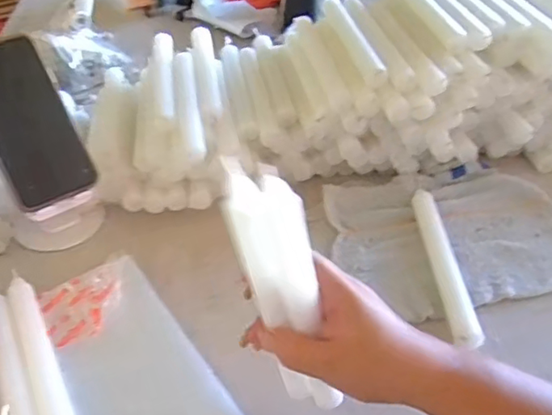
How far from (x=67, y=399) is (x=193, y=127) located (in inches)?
10.49

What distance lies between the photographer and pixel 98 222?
60.1cm

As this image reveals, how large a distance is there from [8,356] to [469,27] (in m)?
0.508

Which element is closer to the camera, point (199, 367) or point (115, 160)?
point (199, 367)

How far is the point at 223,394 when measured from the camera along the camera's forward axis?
439 mm

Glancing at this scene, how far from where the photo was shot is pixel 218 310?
0.503 meters

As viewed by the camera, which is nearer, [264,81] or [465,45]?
[465,45]

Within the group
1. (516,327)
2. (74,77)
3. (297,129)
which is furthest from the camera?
(74,77)

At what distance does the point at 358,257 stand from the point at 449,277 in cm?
9.0

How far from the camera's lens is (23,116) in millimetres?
530

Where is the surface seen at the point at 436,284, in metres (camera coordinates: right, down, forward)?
(0.147, 0.071, 0.525)

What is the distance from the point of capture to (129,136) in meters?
0.597

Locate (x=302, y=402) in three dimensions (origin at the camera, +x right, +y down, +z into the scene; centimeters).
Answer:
(2.0, 14.5, 42.0)

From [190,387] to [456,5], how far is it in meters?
0.466

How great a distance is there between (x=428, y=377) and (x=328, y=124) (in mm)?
305

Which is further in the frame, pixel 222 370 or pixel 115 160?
pixel 115 160

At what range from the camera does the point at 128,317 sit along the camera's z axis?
496 mm

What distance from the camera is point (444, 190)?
62.0cm

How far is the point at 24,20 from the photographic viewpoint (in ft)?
3.426

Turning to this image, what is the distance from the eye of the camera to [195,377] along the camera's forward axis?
1.478 feet

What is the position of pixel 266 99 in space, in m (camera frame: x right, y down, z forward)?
(-0.011, -0.118, 0.622)

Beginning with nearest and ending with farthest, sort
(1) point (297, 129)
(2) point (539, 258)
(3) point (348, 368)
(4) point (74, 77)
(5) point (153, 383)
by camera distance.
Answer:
(3) point (348, 368) < (5) point (153, 383) < (2) point (539, 258) < (1) point (297, 129) < (4) point (74, 77)

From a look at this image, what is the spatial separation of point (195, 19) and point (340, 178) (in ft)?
1.799
